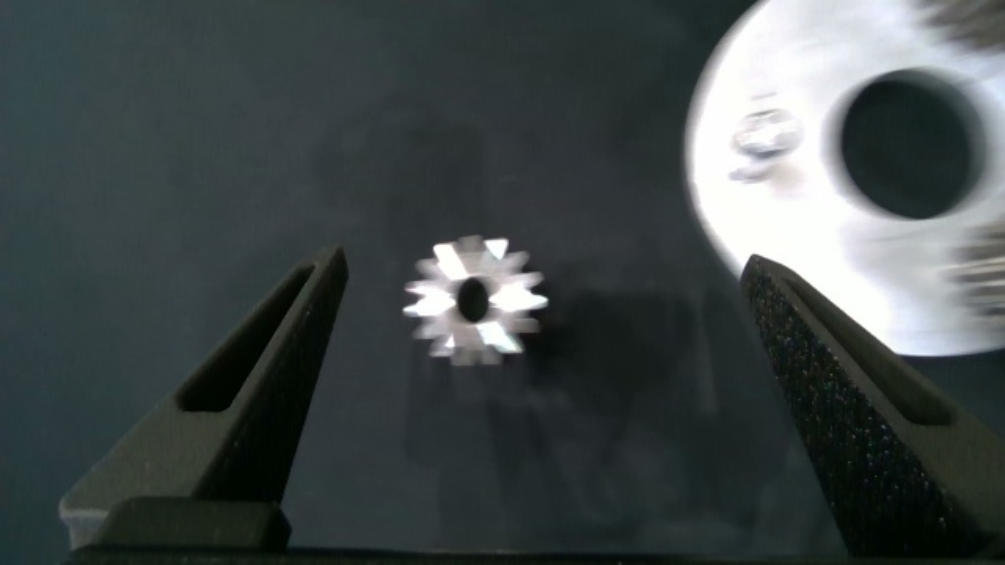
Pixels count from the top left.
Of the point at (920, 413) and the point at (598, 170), the point at (920, 413) is higher.
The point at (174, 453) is 12.4 cm above the table.
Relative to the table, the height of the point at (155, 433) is 12.2 cm.
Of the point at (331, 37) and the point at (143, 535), the point at (143, 535) is higher.
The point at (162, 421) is 12.0 cm above the table.
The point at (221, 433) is 12.0 cm above the table.
